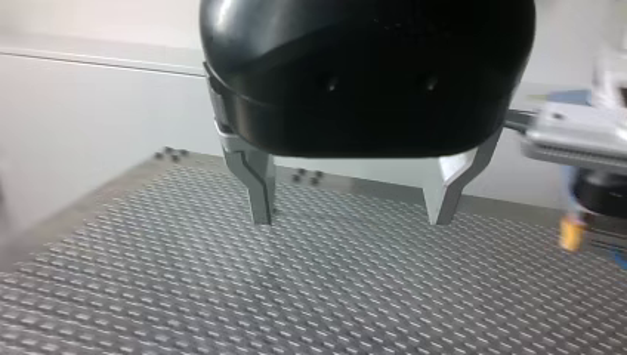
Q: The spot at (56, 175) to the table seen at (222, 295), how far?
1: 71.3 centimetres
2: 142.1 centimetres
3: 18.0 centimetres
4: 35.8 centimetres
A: 2: 142.1 centimetres
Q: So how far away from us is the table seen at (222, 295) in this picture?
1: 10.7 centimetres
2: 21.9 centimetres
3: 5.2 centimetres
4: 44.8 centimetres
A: 4: 44.8 centimetres
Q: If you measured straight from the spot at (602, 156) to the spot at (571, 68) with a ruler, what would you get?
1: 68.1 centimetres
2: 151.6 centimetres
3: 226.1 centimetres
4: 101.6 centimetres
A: 4: 101.6 centimetres
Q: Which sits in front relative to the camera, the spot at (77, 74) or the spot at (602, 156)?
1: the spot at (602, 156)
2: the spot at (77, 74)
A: 1: the spot at (602, 156)
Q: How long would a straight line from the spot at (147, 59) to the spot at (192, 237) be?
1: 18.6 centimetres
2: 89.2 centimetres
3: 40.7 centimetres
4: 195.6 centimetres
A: 2: 89.2 centimetres
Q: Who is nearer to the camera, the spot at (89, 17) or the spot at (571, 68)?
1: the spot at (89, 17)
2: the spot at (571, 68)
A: 2: the spot at (571, 68)
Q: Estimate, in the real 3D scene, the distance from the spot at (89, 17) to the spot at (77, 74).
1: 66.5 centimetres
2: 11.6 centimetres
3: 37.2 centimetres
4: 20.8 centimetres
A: 4: 20.8 centimetres
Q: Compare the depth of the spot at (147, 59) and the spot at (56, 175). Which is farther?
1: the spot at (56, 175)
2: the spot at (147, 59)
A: 1: the spot at (56, 175)
